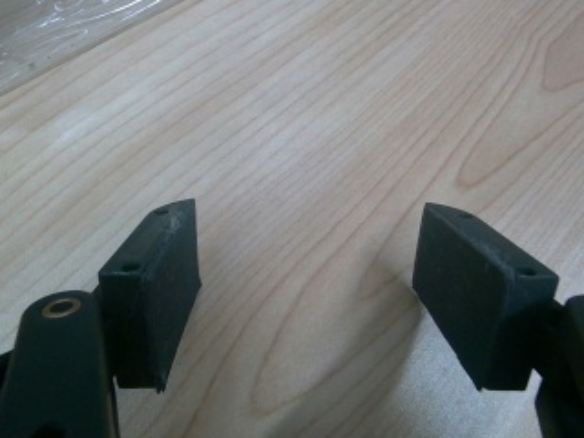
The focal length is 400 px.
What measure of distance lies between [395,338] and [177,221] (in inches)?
2.51

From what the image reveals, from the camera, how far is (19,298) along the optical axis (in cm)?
9.9

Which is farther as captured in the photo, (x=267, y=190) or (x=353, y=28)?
(x=353, y=28)

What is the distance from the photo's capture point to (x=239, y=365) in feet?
0.321

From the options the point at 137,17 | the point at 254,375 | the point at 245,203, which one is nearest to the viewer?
the point at 254,375

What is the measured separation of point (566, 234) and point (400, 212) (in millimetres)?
51

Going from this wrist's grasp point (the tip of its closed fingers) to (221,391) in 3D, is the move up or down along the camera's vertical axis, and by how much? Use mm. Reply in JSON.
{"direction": "down", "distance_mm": 34}

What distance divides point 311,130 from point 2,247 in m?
0.097

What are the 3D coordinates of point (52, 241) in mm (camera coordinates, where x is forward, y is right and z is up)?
(106, -67, -6)

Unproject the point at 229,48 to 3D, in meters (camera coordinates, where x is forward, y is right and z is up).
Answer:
(0.144, -0.023, 0.062)

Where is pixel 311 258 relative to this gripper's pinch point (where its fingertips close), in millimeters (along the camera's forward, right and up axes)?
(-2, 1, -3)

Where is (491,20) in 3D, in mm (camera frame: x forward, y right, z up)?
(163, 81, 80)

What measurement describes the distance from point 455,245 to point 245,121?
0.257 feet

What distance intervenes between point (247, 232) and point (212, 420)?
0.161ft

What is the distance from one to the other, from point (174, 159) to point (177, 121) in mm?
15

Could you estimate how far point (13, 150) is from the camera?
4.62 inches

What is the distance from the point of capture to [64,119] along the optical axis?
0.406 feet

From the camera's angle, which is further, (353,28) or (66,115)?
(353,28)

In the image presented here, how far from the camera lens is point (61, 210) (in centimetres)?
11.1

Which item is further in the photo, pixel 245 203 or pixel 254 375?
pixel 245 203

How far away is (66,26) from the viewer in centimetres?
14.1

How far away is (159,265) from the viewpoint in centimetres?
6.8

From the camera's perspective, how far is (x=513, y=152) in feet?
0.443

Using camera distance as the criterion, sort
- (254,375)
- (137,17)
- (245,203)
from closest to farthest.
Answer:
(254,375), (245,203), (137,17)

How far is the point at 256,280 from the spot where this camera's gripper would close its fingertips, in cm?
1.7

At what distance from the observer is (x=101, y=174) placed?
0.117 metres

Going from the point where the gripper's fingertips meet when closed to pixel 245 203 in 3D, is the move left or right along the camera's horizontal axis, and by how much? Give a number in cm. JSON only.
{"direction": "left", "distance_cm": 1.8}
